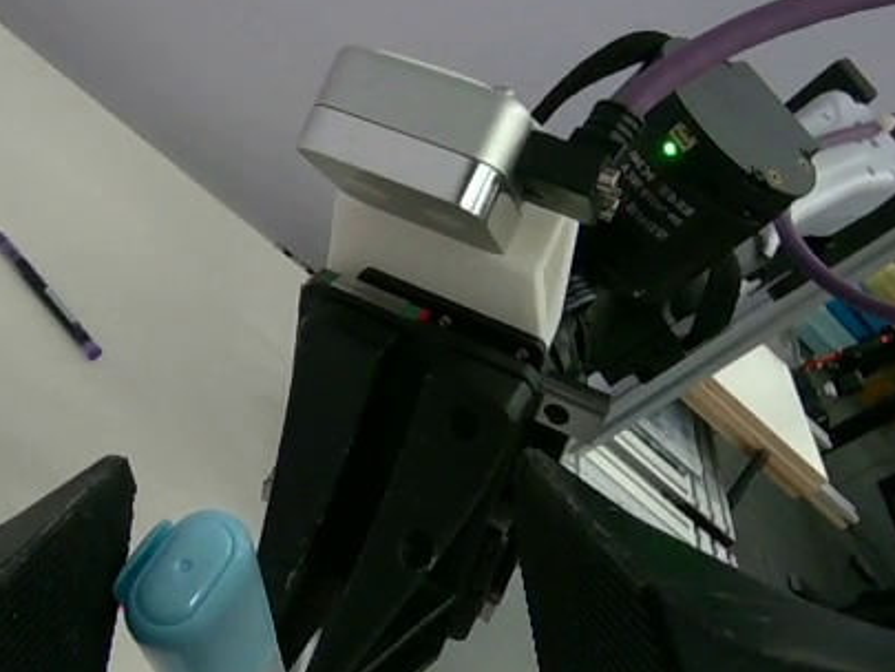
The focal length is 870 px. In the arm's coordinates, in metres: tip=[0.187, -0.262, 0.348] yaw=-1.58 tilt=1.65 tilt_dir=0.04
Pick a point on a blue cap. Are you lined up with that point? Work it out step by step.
Blue cap: at (193, 602)
Spot straight below the gripper: below the image
Offset right in the image ~ -0.018 m
Offset up in the image ~ -0.029 m (measured in the arm's xy plane; from this camera angle, the point appears above the landing spot)
Image right, in the arm's axes = (cos(yaw), sin(yaw)) = (cos(-1.58), sin(-1.58)) = (-0.009, -1.000)
Image up, in the arm's axes = (-sin(yaw), cos(yaw)) = (1.000, -0.009)
Move = offset right * image right + offset up * image up = -0.018 * (-0.009, -1.000) + (-0.029) * (1.000, -0.009) = (-0.029, 0.018) m
New position = tip + move = (0.187, -0.262) + (-0.029, 0.018) = (0.158, -0.244) m
Length of the move = sqrt((-0.029)**2 + 0.018**2) = 0.034 m
Lined up (within 0.02 m)? 0.034 >= 0.02, so no
